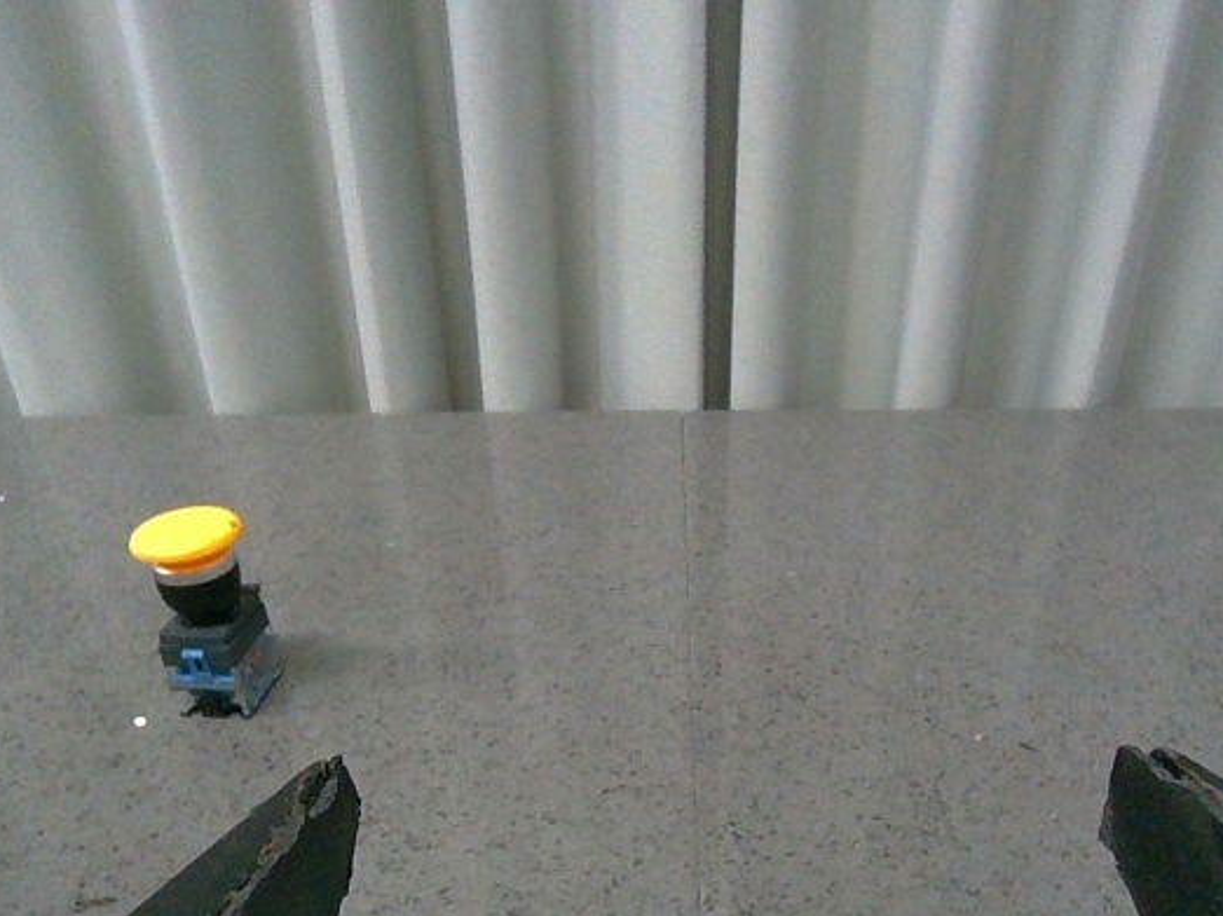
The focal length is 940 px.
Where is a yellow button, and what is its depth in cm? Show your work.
Pixel: (183, 537)
Opposite edges: (130, 538), (235, 538)
Apparent size = 235 - 130 = 105 px
Actual size ~ 3.7 cm
Depth = focal length * actual size / apparent size = 940 * 3.7 / 105 = 33.1 cm
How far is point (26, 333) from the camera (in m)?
0.650
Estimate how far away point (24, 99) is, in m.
0.588
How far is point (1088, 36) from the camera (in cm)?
56.0
